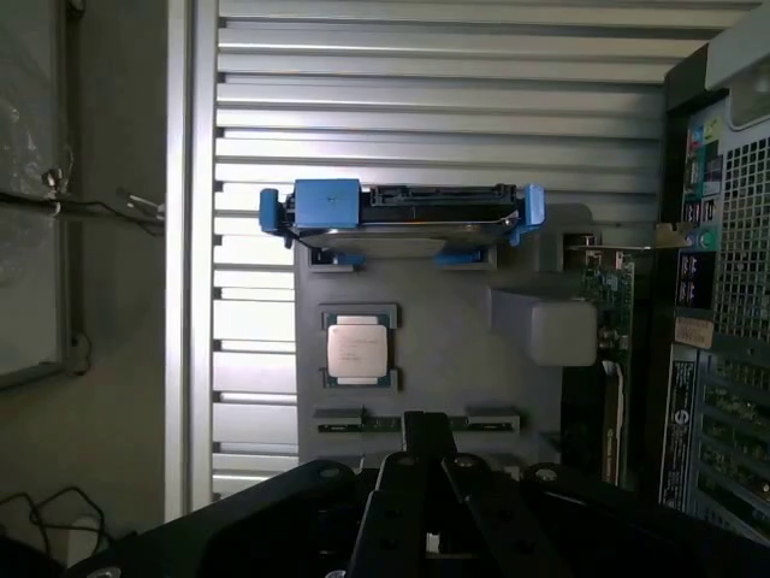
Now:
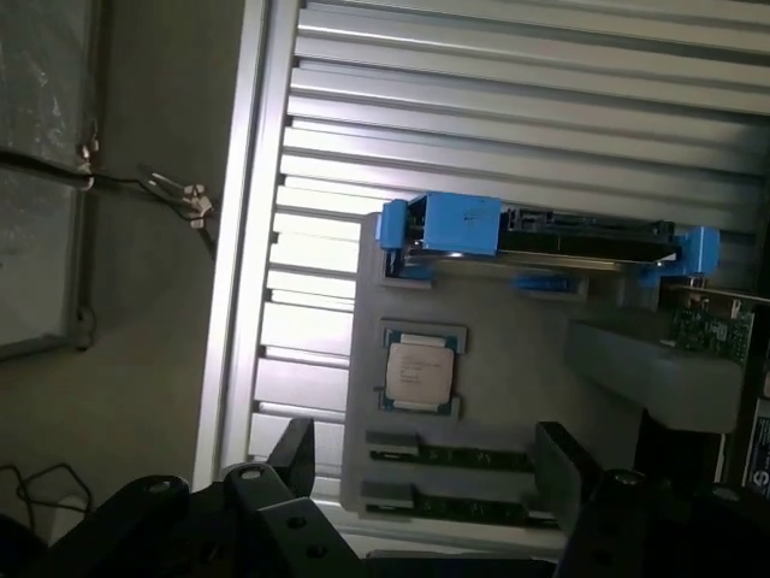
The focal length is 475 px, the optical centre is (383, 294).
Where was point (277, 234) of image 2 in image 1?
[220, 236]
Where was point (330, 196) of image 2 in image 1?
hidden
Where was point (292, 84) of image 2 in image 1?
[219, 98]
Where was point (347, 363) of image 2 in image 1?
[294, 348]
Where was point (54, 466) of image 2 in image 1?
[64, 490]
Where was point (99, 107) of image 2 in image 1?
[74, 137]
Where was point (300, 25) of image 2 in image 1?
[220, 44]
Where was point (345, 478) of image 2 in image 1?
[301, 455]
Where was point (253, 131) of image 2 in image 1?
[188, 145]
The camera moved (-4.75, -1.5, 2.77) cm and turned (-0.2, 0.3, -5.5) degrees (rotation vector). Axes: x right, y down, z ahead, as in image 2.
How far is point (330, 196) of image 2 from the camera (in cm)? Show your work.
In image 1: hidden, so can't triangulate
Depth by eye: about 32.7 cm
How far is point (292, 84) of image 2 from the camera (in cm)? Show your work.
In image 1: (219, 98)
Lens distortion: small
Without the rotation = (219, 98) rotated by (0.2, -0.3, 5.5) degrees = (236, 81)
Shift in x = 236 - 292 = -56 px
Pixels from centre = 236 - 383 = -147 px
Depth = (focal length * move right - pixels from centre * move ahead) / shift = (475 * (-4.75) - (-147) * 2.77) / (-56) = (-2256.25 - (-407.19)) / (-56) = -1849.06 / (-56) = 33.0 cm
